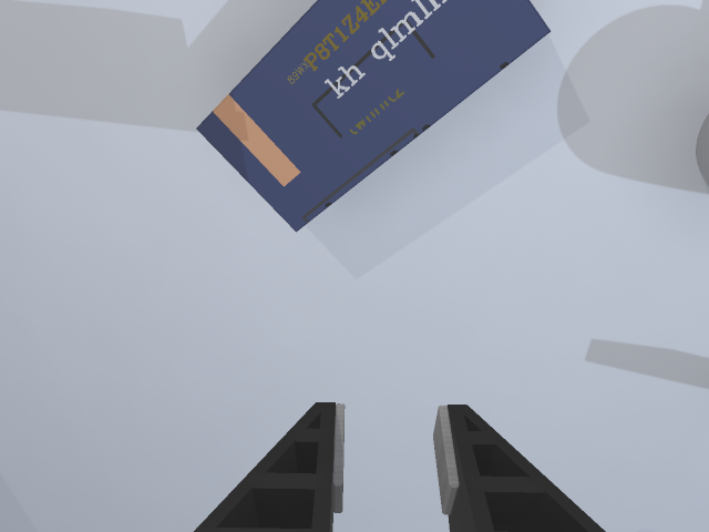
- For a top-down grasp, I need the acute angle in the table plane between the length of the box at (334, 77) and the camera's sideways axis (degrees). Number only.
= 42
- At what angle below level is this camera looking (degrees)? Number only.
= 57
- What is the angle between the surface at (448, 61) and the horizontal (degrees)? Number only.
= 0
